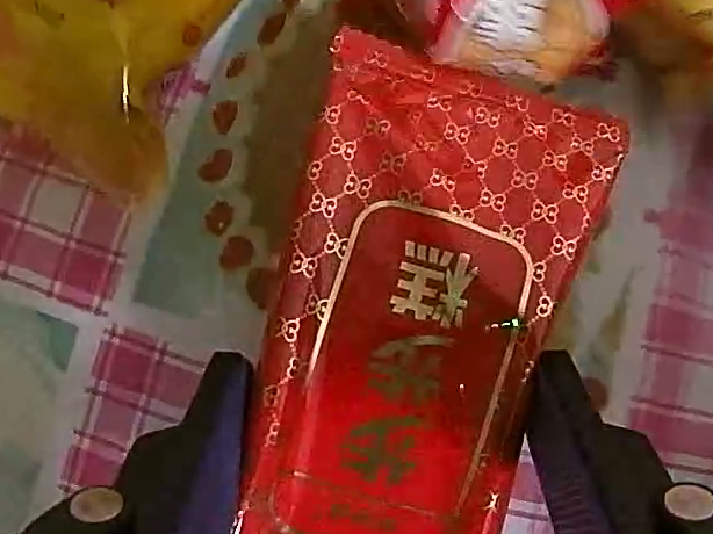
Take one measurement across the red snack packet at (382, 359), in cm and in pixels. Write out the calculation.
Physical size ≈ 4.4 cm
Edges: (268, 325), (524, 402)
Size in the image = √((524 − 268)² + (402 − 325)²) = 267 px
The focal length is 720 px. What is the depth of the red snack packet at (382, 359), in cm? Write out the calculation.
Depth = focal length × physical size ÷ size in the image = 720 × 4.4 ÷ 267 = 11.9 cm
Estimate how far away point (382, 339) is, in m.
0.114
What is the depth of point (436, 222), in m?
0.119
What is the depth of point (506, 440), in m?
0.110
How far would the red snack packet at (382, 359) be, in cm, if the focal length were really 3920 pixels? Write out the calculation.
Depth = focal length × physical size ÷ size in the image = 3920 × 4.4 ÷ 267 = 64.6 cm
